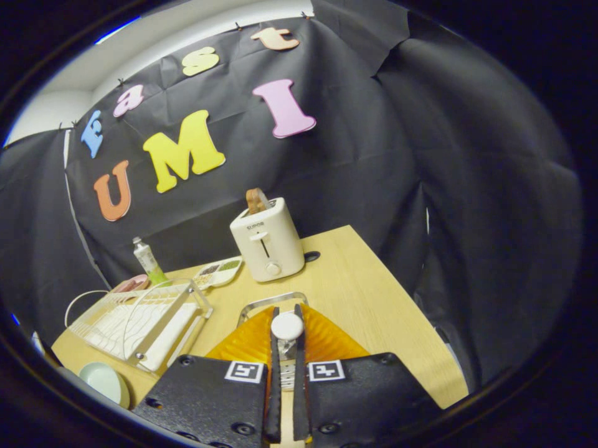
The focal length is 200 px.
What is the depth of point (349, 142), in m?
0.629
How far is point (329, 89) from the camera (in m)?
0.566
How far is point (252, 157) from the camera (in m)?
0.664
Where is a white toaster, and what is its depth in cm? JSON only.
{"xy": [267, 241], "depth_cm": 38.8}
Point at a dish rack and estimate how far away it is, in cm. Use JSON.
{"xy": [146, 320], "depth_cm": 32.5}
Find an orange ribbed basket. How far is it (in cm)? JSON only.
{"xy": [251, 343], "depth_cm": 9.2}
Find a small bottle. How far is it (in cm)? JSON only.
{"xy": [147, 259], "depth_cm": 52.5}
